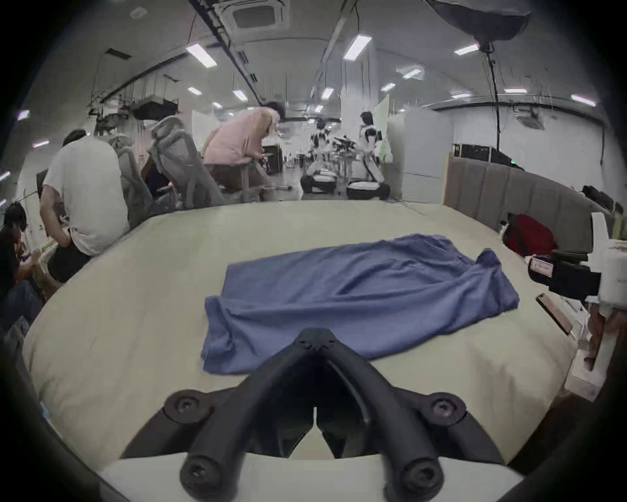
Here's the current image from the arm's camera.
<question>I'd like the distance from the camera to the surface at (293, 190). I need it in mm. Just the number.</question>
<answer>3985</answer>
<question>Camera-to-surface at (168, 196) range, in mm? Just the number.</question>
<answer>1200</answer>
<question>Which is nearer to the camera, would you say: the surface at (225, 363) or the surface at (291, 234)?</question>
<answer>surface at (225, 363)</answer>
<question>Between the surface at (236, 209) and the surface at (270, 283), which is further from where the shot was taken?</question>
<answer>surface at (236, 209)</answer>
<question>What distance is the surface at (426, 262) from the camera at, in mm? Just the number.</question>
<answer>418</answer>
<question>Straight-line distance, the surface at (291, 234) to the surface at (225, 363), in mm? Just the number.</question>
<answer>435</answer>
